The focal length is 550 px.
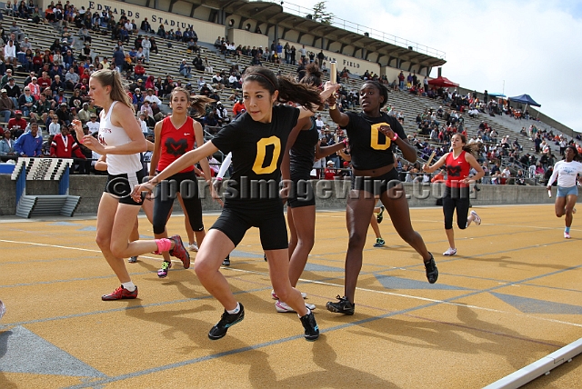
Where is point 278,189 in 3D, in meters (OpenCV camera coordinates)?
(-0.09, -0.04, 4.09)

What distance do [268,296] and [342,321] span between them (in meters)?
1.10

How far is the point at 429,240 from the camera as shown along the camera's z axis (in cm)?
1172

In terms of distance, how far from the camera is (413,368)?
3.65 m

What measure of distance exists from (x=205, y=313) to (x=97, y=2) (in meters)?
28.7

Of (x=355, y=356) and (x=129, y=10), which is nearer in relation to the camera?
(x=355, y=356)

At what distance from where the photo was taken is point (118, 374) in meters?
3.36

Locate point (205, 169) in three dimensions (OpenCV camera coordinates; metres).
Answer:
(-1.10, -0.32, 7.10)

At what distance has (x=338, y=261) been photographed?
8.27m

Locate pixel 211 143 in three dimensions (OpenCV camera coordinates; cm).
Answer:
(-55, -35, 378)

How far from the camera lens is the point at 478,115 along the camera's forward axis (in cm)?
4828

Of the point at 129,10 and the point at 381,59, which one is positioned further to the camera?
the point at 381,59

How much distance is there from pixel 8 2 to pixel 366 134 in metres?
24.9

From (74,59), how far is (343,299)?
741 inches

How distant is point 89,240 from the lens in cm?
988

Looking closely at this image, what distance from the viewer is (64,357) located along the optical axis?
11.9 ft

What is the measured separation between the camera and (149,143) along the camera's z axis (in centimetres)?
616

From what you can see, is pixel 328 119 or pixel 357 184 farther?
pixel 328 119

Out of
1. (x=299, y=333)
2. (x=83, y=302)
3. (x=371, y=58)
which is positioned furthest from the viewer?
(x=371, y=58)

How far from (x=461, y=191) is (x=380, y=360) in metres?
6.18

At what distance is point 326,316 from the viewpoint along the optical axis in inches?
194

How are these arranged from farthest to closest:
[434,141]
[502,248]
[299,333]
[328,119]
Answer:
[434,141] → [328,119] → [502,248] → [299,333]

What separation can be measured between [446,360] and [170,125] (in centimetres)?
441
